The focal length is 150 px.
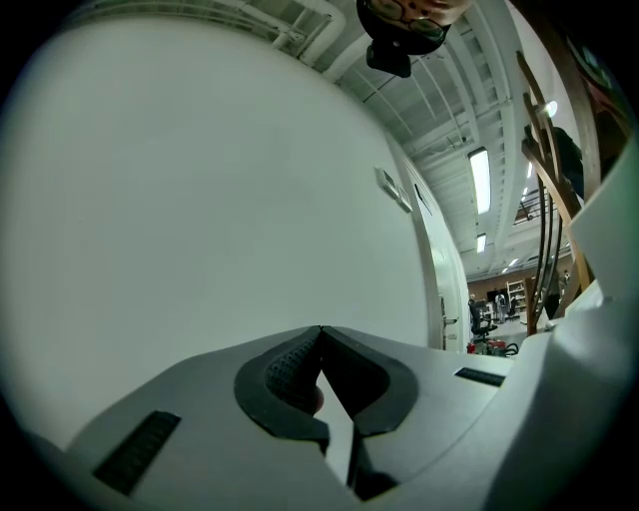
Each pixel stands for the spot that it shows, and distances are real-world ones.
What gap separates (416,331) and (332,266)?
34.7cm

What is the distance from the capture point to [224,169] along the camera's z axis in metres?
0.146

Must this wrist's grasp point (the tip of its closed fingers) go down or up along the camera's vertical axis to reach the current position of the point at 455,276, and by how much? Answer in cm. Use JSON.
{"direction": "down", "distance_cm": 17.8}

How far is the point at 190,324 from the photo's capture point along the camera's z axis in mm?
98

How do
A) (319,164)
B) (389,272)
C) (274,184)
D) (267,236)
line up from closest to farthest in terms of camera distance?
1. (267,236)
2. (274,184)
3. (319,164)
4. (389,272)

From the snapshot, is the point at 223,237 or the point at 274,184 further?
the point at 274,184

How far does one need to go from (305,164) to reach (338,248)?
6.06 inches

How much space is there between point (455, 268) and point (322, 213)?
6.573 ft

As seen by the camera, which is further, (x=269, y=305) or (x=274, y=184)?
(x=274, y=184)

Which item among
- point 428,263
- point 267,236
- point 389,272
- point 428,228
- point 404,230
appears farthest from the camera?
point 428,228

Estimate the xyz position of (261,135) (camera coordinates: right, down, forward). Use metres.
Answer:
(-0.092, -0.189, 0.190)

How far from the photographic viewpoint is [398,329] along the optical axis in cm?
29.2

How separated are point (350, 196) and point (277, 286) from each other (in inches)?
9.17

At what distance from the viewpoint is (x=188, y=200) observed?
0.385ft

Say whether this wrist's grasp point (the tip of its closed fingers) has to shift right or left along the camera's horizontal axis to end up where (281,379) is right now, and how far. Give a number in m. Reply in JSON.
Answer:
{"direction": "left", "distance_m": 0.028}

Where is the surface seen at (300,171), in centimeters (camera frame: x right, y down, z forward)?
(-3.2, -13.5, 22.1)

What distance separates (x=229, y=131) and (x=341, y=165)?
0.233 metres

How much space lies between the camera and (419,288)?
42.2 cm

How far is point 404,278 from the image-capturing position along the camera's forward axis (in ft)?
1.185

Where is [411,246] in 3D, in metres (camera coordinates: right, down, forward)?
(0.309, -0.032, 0.462)

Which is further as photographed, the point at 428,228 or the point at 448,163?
the point at 448,163

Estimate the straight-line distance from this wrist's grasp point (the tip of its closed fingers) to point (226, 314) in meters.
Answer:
0.094

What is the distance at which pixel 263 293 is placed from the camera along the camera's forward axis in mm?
146

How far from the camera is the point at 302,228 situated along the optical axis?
197mm

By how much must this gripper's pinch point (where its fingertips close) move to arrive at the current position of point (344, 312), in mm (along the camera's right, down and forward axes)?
(28, 29, 97)

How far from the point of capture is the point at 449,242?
4.954 ft

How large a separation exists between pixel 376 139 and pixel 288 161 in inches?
25.92
